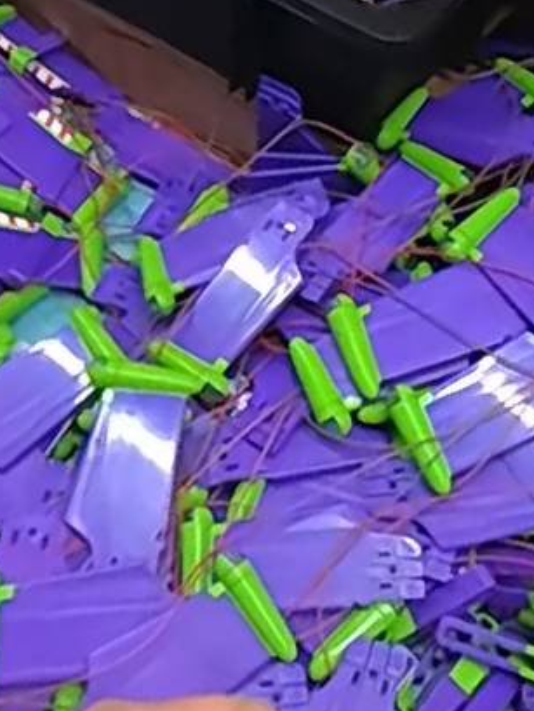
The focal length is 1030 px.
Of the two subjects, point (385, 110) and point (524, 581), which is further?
point (385, 110)

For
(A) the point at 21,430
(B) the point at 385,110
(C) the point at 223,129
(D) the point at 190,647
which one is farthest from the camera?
(C) the point at 223,129

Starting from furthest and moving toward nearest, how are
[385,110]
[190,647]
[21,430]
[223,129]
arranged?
[223,129] > [385,110] > [21,430] > [190,647]

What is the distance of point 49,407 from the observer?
16.65 inches

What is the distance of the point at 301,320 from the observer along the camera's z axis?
0.439 meters

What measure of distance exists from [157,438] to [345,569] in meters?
0.087

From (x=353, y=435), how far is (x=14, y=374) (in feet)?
0.461

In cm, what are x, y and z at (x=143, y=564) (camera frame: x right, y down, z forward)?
(-4.5, 7.6, 39.9)

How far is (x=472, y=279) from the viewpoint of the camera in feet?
1.373

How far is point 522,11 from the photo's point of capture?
1.742 ft

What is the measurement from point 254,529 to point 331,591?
3.8 cm

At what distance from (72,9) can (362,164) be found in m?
0.206

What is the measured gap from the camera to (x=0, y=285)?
1.595 feet

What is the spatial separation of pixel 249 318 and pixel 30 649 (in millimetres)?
148

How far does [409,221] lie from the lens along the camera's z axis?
439mm

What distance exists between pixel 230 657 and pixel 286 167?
0.706 ft

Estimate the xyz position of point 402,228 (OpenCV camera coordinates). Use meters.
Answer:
(0.059, -0.055, 0.439)

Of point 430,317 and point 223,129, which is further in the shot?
point 223,129

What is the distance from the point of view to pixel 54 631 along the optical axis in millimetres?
390

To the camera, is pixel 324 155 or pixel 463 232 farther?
pixel 324 155

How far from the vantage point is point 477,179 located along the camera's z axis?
17.27 inches

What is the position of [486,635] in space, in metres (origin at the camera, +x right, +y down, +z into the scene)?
(0.085, 0.107, 0.408)

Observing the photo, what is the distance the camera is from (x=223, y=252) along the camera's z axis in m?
0.456
